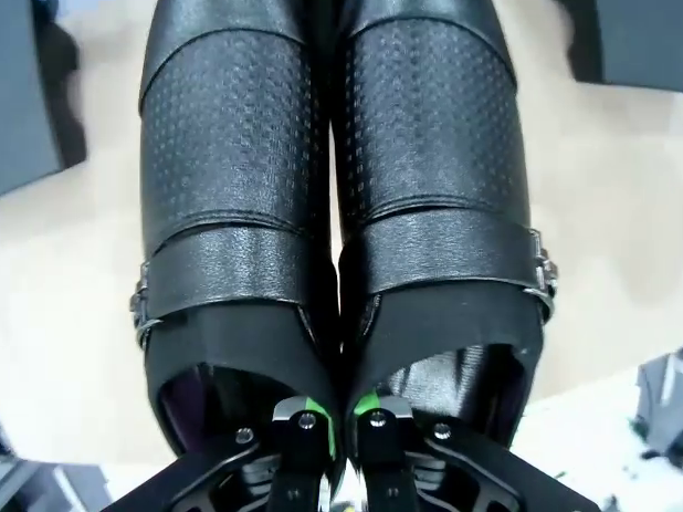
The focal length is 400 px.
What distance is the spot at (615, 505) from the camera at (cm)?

44.6

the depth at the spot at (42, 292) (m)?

0.406

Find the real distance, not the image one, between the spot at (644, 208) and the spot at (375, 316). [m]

0.529

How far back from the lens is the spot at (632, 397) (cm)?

61.3

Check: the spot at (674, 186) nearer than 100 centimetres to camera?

Yes

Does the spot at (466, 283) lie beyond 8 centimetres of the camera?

Yes

